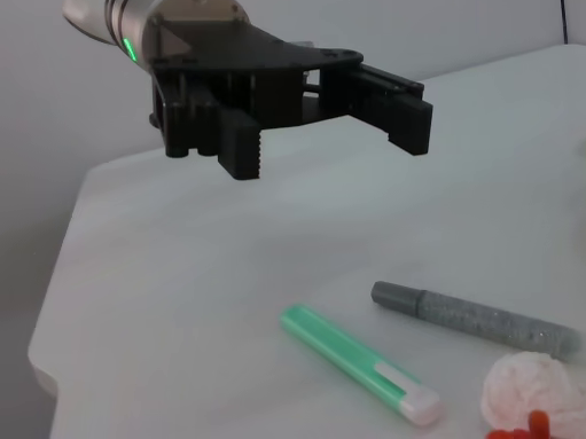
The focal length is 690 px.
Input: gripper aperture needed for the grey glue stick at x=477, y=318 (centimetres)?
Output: 1.5
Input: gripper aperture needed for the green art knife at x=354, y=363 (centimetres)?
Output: 1.5
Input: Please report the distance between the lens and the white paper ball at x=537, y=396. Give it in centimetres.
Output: 28.1
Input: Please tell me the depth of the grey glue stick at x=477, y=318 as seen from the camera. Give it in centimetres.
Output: 33.3
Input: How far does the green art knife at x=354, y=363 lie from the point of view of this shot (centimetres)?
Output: 31.8
